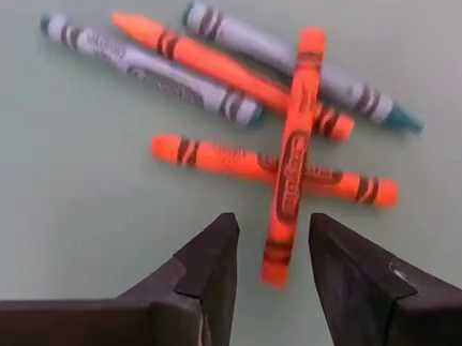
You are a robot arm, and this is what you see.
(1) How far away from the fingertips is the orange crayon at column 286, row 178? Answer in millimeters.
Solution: roughly 17 mm
